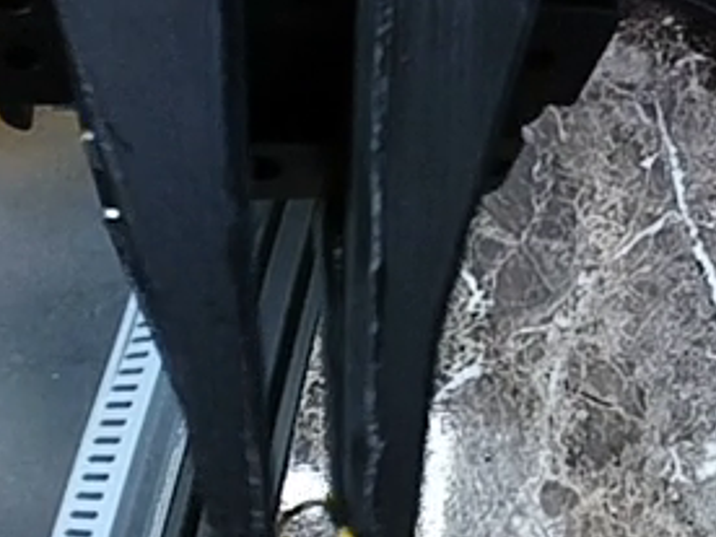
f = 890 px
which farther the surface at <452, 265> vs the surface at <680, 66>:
the surface at <680, 66>
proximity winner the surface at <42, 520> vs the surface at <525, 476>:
the surface at <525, 476>
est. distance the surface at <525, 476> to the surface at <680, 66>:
265 millimetres
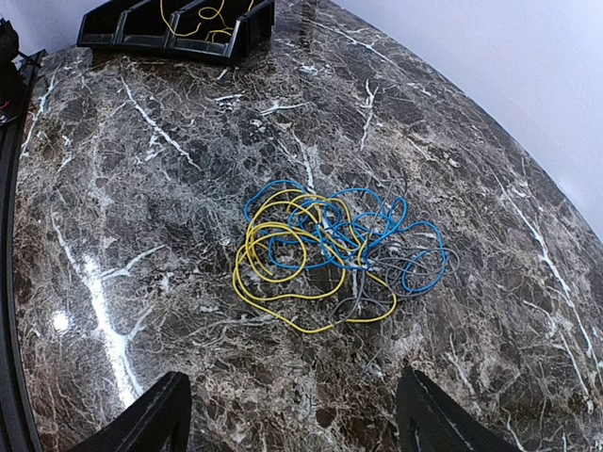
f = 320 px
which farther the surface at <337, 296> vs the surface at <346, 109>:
the surface at <346, 109>
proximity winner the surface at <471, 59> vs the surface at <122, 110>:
the surface at <122, 110>
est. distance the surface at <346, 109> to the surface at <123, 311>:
358 millimetres
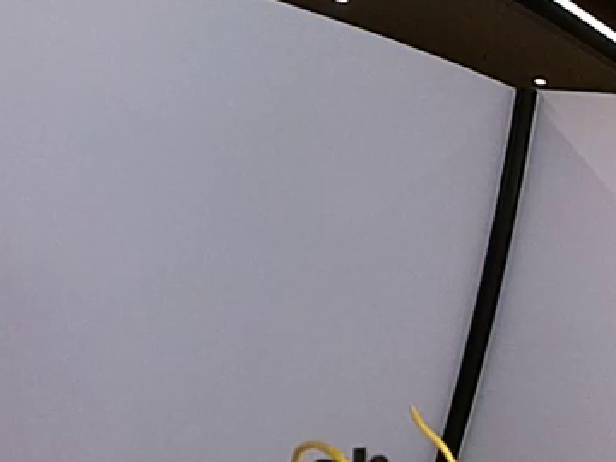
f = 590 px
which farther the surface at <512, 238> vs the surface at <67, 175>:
the surface at <512, 238>
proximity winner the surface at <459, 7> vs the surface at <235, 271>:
the surface at <235, 271>
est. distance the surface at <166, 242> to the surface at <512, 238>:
643 millimetres
